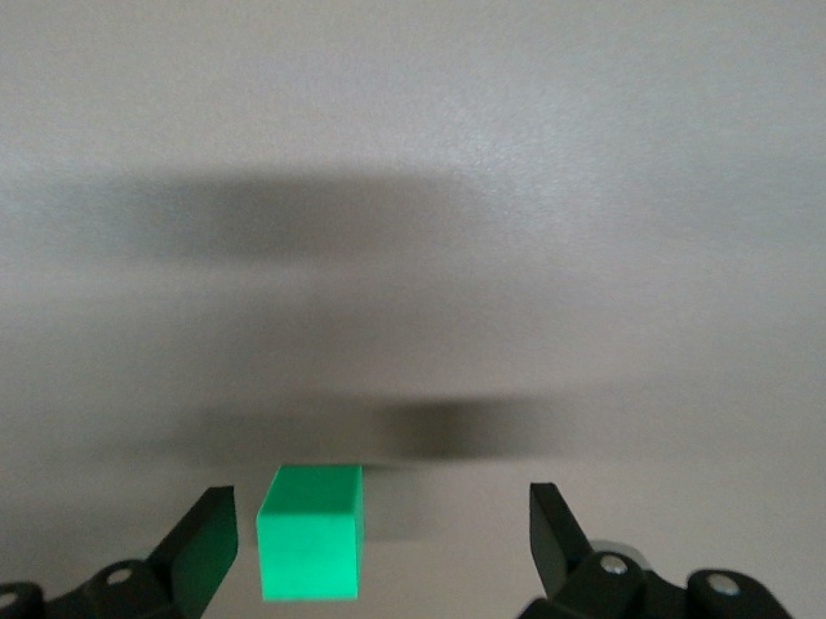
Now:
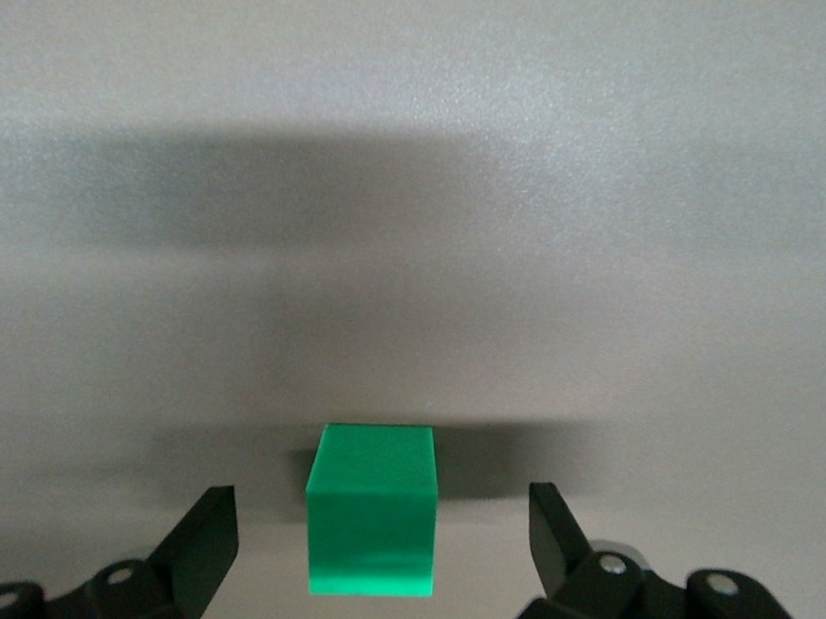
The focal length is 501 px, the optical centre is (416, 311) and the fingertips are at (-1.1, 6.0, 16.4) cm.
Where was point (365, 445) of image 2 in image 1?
[309, 480]
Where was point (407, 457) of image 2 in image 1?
[339, 491]
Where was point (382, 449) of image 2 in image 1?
[322, 482]
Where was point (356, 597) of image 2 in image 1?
[300, 601]
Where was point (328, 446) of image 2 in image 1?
[278, 483]
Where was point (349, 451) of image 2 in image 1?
[293, 487]
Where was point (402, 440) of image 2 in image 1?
[337, 477]
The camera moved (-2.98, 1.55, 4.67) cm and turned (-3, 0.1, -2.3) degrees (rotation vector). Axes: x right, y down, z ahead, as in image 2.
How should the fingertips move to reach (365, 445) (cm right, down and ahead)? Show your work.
Match in image 1: (309, 480)
Lens distortion: small
With the camera's turn undone = (309, 480) rotated by (3, -0.1, 2.3) degrees = (304, 447)
Parallax in x = 304 − 365 = -61 px
Pixels from centre = 304 − 416 = -112 px
Depth = (focal length × move right − pixels from centre × move ahead) / parallax = (501 × (-2.98) − (-112) × 4.67) / (-61) = (-1492.98 − (-523.04)) / (-61) = -969.94 / (-61) = 15.9 cm
Right of the camera = (x − centre x) × depth / focal length = (365 − 416) × 15.9 / 501 = -1.6 cm
Down from the camera = (y − centre y) × depth / focal length = (445 − 311) × 15.9 / 501 = 4.3 cm
From the fingertips = (right, down, depth) − fingertips = (-1.6, 4.3, 15.9) − (-1.1, 6.0, 16.4) = (-0.5, -1.7, -0.5) cm
Between the fingers? maybe
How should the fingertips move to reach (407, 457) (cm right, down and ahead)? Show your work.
Match in image 1: (339, 491)
Lens distortion: small
With the camera's turn undone = (339, 491) rotated by (3, -0.1, 2.3) degrees = (333, 459)
Parallax in x = 333 − 407 = -74 px
Pixels from centre = 333 − 416 = -83 px
Depth = (focal length × move right − pixels from centre × move ahead) / parallax = (501 × (-2.98) − (-83) × 4.67) / (-74) = (-1492.98 − (-387.61)) / (-74) = -1105.37 / (-74) = 14.9 cm
Right of the camera = (x − centre x) × depth / focal length = (407 − 416) × 14.9 / 501 = -0.3 cm
Down from the camera = (y − centre y) × depth / focal length = (457 − 311) × 14.9 / 501 = 4.3 cm
From the fingertips = (right, down, depth) − fingertips = (-0.3, 4.3, 14.9) − (-1.1, 6.0, 16.4) = (0.8, -1.7, -1.5) cm
Between the fingers? maybe
